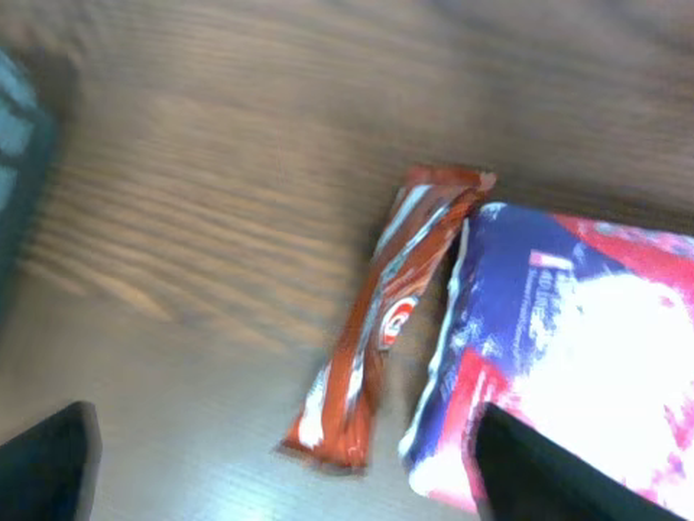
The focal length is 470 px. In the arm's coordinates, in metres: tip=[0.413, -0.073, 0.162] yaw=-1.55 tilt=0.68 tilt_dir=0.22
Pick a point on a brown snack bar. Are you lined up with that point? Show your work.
Brown snack bar: at (441, 193)
Where the gripper would land if lowered vertically: (323, 390)
Error right in the picture: about 0.062 m
Error up in the picture: about 0.099 m
Picture right, in the arm's axes = (cos(yaw), sin(yaw)) = (cos(-1.55), sin(-1.55)) = (0.021, -1.000)
Picture up, in the arm's axes = (-sin(yaw), cos(yaw)) = (1.000, 0.021)
Move = error right * picture right + error up * picture up = 0.062 * (0.021, -1.000) + 0.099 * (1.000, 0.021) = (0.100, -0.060) m
New position = tip + move = (0.413, -0.073) + (0.100, -0.060) = (0.513, -0.133) m
Length of the move = sqrt(0.100^2 + (-0.060)^2) = 0.117 m
Lined up (within 0.02 m)? 0.117 >= 0.02, so no
